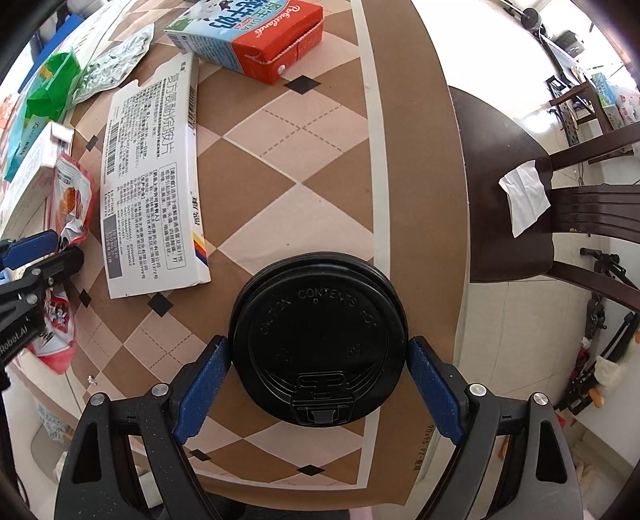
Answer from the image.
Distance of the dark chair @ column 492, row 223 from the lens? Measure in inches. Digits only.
16.3
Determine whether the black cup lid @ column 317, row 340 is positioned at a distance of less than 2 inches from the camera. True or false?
False
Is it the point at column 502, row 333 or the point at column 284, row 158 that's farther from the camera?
point at column 502, row 333
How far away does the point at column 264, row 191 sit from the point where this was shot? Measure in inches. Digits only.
4.4
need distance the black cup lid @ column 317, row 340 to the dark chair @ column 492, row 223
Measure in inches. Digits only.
19.6
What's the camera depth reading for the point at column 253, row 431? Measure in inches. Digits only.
4.9
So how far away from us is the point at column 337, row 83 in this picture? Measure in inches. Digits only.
4.1
